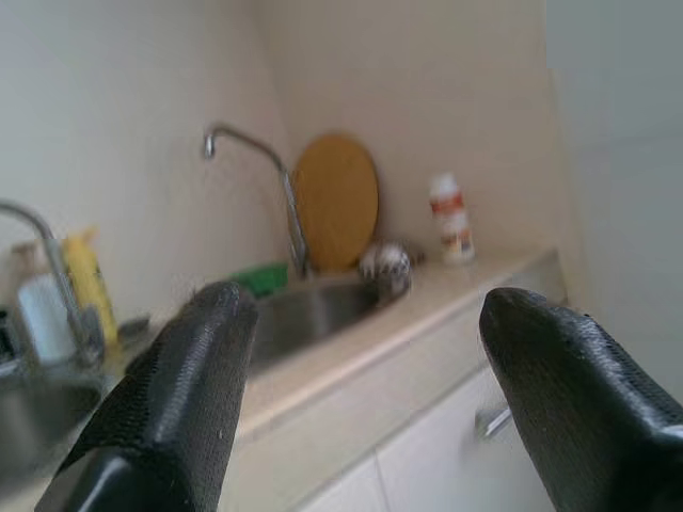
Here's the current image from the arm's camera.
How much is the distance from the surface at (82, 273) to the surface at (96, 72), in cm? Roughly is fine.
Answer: 39
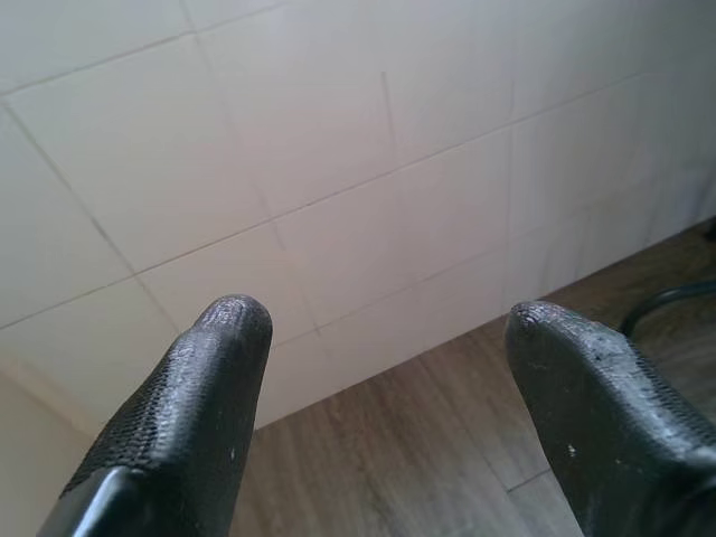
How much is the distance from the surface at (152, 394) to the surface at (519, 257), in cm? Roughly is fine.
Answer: 94
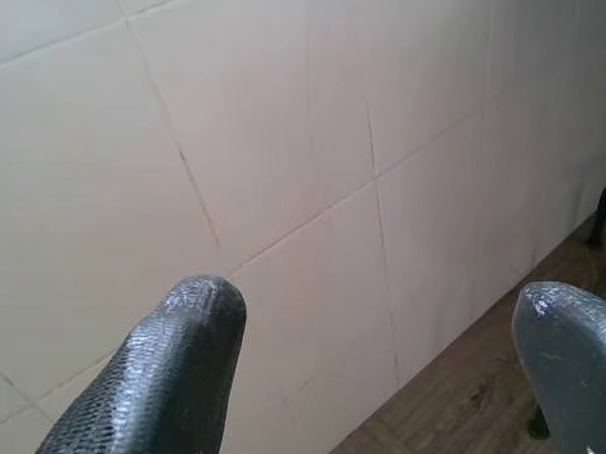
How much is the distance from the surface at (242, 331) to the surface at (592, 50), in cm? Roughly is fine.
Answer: 88
